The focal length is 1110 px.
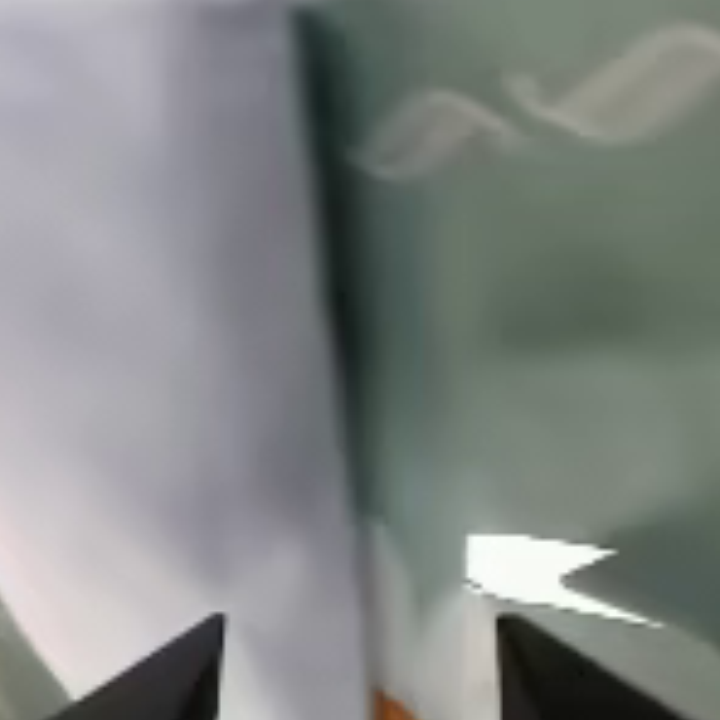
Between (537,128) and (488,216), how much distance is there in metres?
0.015

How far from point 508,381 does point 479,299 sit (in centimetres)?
1.3

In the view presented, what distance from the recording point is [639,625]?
162 mm

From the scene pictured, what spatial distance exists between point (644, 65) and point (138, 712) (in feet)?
0.336

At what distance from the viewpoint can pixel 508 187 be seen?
5.78 inches

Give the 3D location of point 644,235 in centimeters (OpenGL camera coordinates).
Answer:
(3.4, 1.5, -13.5)

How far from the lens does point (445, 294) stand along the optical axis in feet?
0.536

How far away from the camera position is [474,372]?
165 mm

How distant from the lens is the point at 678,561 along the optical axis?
0.152m

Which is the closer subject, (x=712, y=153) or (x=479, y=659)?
(x=712, y=153)

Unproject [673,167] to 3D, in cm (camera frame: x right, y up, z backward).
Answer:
(3.6, 2.2, -12.9)

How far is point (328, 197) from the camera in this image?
17.3 cm

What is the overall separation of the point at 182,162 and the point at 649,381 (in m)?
0.083

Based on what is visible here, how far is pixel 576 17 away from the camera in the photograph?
5.11 inches

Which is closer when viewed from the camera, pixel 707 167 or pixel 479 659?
pixel 707 167

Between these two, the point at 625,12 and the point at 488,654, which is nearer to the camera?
the point at 625,12

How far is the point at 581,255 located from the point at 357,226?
41mm

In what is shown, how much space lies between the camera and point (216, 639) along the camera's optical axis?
0.587 feet

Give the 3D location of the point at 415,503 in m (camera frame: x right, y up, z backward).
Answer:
(0.010, -0.024, -0.189)

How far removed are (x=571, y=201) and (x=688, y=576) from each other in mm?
54

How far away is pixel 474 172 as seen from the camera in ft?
0.492
